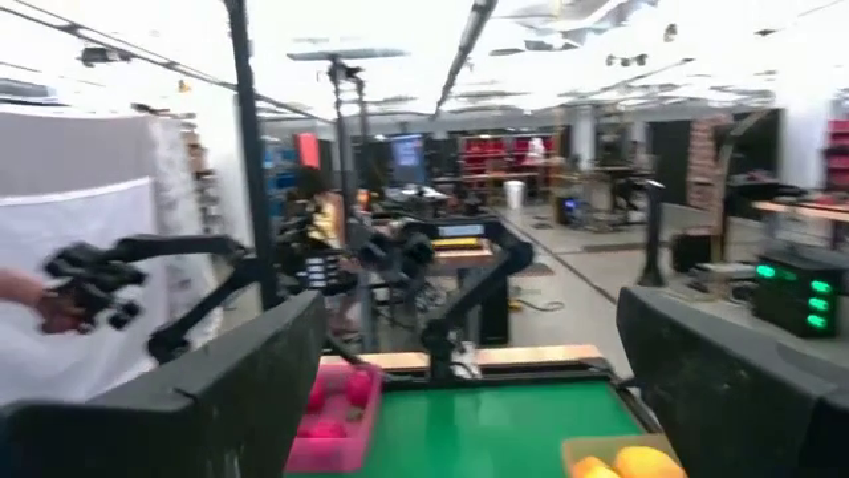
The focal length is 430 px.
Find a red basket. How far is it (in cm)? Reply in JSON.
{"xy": [320, 456], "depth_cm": 71.6}
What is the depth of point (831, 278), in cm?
277.4
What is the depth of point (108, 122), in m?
2.97
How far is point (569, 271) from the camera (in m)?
4.75
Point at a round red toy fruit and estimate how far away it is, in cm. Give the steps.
Position in the image: (358, 385)
Edges: (354, 404), (362, 369)
Size in the image = sqrt((362 - 354)**2 + (404 - 369)**2) = 36 px
Actual size ~ 7.2 cm
Distance = focal length * actual size / size in the image = 430 * 7.2 / 36 = 86.0 cm
